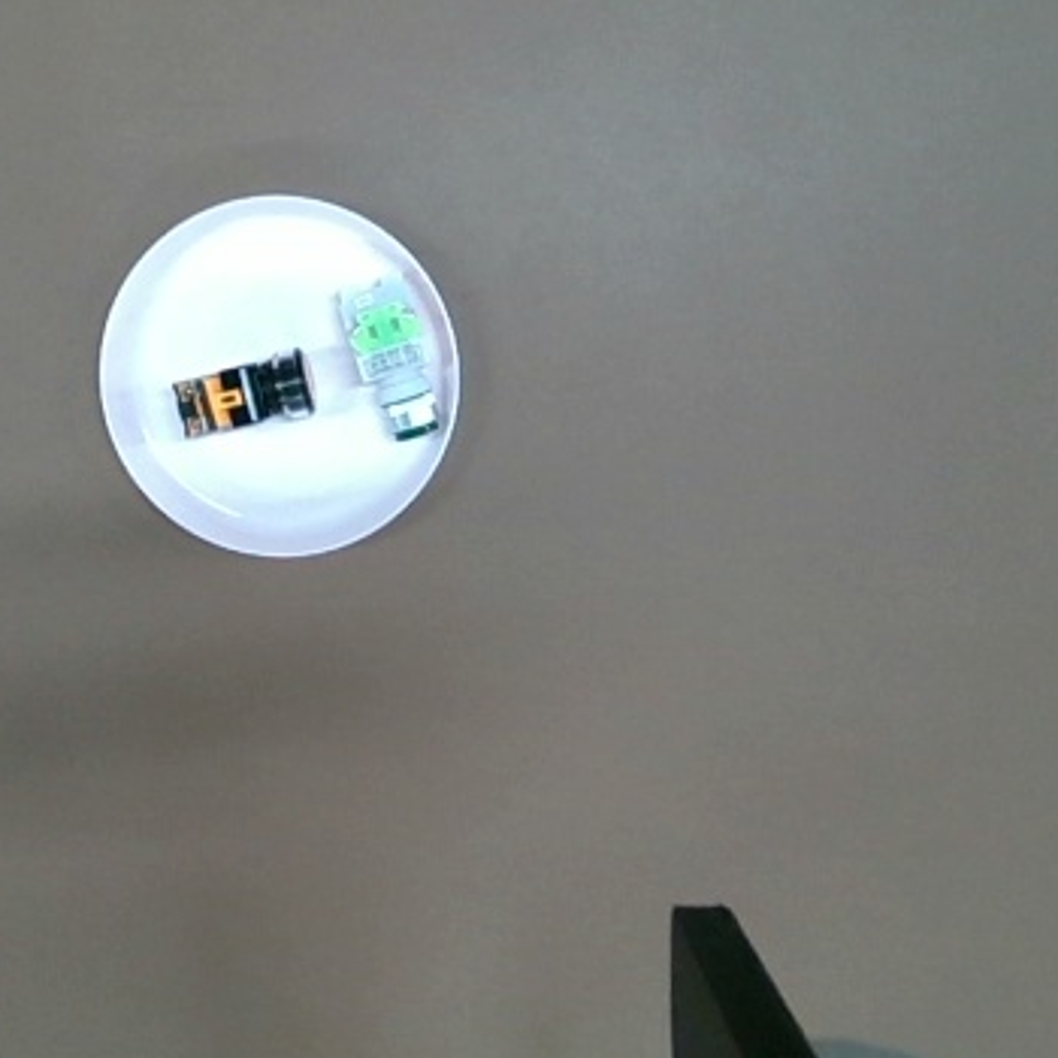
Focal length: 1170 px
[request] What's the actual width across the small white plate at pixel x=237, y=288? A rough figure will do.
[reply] In reality, the small white plate at pixel x=237, y=288 is 18 cm wide.
